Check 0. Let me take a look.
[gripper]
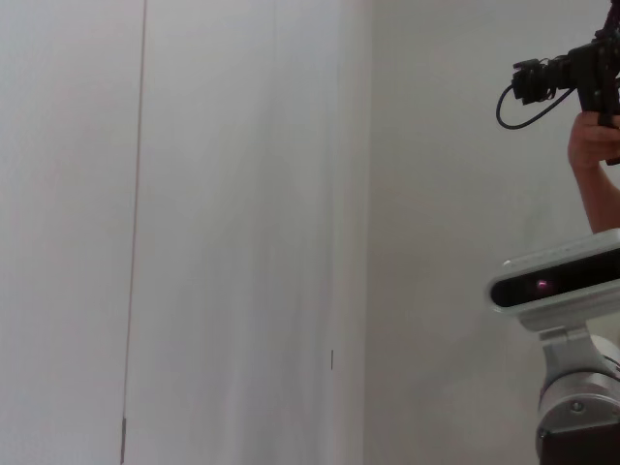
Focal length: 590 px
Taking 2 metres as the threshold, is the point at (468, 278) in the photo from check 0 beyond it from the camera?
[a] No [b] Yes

a

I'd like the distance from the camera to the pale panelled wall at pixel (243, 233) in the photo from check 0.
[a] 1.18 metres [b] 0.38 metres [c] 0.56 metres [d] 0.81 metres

d

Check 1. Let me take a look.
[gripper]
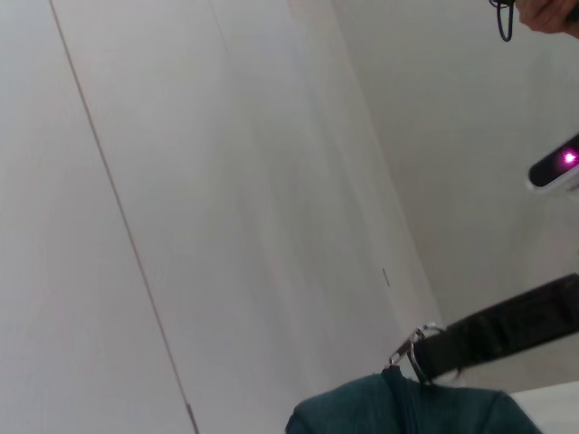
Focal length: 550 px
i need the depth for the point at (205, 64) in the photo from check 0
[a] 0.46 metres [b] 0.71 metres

b

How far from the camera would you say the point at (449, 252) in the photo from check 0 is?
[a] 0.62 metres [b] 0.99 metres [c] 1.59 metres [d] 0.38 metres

c

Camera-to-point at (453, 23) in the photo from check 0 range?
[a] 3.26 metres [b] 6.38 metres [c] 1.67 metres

c

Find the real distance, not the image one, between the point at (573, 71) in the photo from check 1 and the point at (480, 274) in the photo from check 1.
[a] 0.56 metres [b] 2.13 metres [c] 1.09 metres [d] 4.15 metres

a

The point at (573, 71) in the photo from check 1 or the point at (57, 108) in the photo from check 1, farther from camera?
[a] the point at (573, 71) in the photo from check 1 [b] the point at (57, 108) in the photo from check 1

a

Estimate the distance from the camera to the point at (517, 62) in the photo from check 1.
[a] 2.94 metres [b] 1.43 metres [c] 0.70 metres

b

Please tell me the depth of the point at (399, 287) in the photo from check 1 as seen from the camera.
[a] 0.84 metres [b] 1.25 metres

b

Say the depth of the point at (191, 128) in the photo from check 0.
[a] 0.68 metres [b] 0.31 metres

a

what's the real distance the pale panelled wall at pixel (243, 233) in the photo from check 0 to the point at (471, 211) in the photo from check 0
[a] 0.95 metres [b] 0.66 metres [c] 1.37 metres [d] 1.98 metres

a

